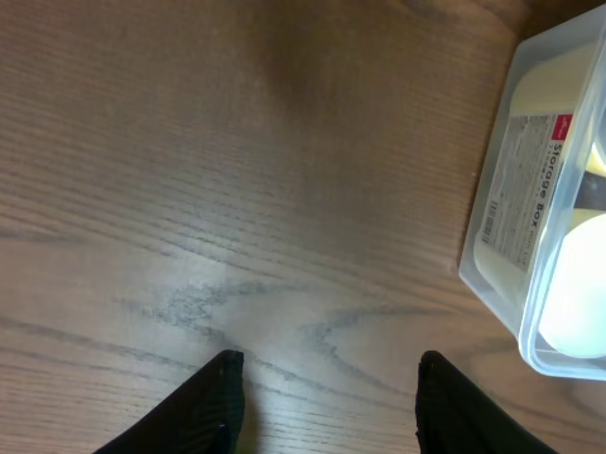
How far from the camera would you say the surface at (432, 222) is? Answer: I'd estimate 27.6 cm.
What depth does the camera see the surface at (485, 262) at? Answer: The depth is 24.4 cm.
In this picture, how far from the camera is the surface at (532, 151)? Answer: That's 20.6 cm.
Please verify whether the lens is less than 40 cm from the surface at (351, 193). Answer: yes
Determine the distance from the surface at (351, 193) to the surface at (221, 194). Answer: Roughly 8.2 cm.
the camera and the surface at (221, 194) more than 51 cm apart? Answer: no
